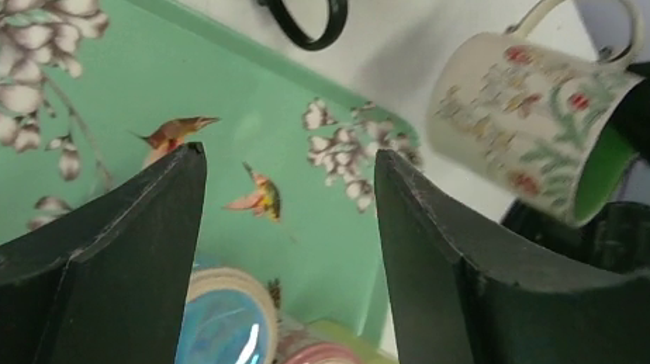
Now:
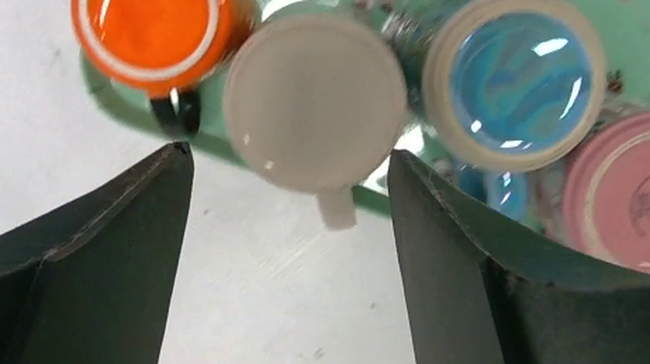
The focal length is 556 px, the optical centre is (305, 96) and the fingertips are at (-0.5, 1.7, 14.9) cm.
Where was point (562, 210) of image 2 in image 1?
out of view
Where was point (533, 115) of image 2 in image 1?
out of view
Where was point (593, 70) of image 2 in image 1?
[266, 321]
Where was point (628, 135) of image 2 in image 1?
out of view
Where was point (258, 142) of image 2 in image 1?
out of view
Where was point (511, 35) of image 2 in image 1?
[206, 306]
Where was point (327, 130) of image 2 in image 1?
out of view
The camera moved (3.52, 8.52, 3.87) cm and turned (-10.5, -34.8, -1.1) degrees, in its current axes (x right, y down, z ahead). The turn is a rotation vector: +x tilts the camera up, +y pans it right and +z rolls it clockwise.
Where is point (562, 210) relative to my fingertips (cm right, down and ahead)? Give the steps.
In image 1: out of view, so can't triangulate
Estimated depth ≈ 25.7 cm
Right of the camera = (x - centre x) * depth / focal length = (562 - 305) * 25.7 / 556 = 11.9 cm
Down from the camera = (y - centre y) * depth / focal length = (210 - 96) * 25.7 / 556 = 5.3 cm
Offset = (right, down, depth) - fingertips = (11.9, 5.3, 25.7) - (-0.5, 1.7, 14.9) = (12.4, 3.6, 10.8) cm
Would the fingertips close on that exact spot? no
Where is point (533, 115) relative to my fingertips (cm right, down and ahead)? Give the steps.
In image 1: out of view, so can't triangulate
Estimated depth ≈ 24.5 cm
Right of the camera ≈ 10.2 cm
Down from the camera ≈ 0.9 cm
Offset = (right, down, depth) - fingertips = (10.2, 0.9, 24.5) - (-0.5, 1.7, 14.9) = (10.7, -0.8, 9.6) cm
Would the fingertips close on that exact spot? no
